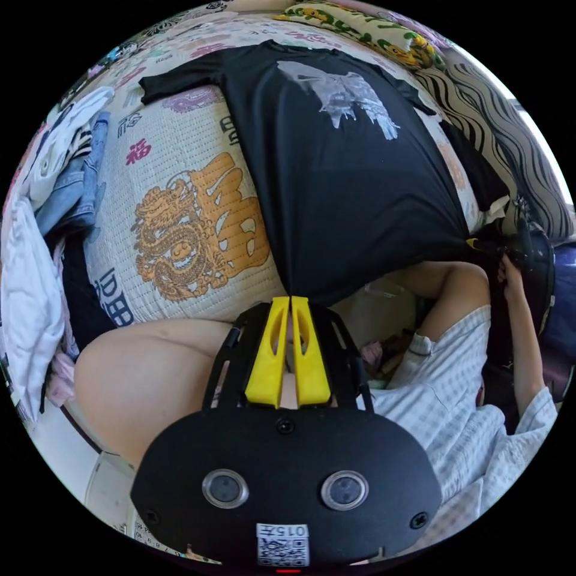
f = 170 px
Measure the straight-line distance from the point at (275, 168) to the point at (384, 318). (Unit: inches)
It comes to 33.2 inches.
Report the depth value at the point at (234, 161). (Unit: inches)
The camera is 6.9 inches from the point at (234, 161).
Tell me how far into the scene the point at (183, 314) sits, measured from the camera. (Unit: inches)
About 7.5 inches.
